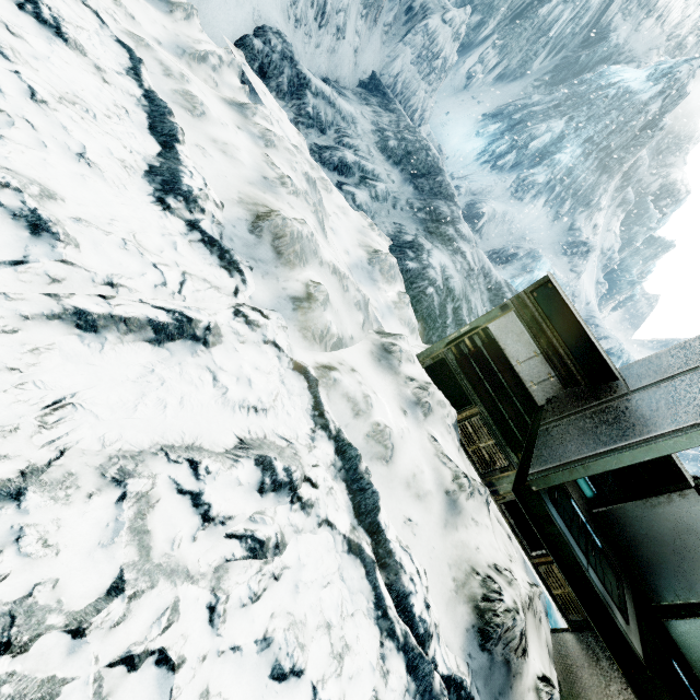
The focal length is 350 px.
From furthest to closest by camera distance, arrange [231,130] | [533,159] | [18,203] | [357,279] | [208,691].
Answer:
[533,159]
[357,279]
[231,130]
[18,203]
[208,691]

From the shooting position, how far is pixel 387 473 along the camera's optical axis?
5.50 m

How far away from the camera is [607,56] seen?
30062 mm

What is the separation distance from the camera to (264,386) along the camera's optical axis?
174 inches

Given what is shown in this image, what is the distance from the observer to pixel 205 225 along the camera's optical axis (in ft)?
16.7

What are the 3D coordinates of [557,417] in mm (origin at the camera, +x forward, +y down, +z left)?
(5844, 1123, -3461)

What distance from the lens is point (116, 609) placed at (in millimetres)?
1989

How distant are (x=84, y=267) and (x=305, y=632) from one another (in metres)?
3.79

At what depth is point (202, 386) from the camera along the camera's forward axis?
369cm

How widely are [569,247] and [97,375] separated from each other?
3309 cm

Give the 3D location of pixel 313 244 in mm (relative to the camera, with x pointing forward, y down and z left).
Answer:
(6758, -2038, 707)

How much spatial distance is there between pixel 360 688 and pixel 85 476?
9.97 ft

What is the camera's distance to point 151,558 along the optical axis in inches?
93.2

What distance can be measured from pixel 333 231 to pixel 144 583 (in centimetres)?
917

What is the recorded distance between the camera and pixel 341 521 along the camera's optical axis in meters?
4.22

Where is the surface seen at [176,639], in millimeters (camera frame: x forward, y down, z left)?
(2203, 1821, 1091)

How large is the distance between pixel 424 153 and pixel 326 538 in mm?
16679

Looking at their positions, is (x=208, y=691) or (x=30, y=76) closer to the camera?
(x=208, y=691)

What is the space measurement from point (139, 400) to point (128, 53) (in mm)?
6687

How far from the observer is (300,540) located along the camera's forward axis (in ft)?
11.5

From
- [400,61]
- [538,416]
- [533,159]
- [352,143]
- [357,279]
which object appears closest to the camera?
[538,416]

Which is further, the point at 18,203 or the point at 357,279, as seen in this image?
the point at 357,279

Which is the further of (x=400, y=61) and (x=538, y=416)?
(x=400, y=61)
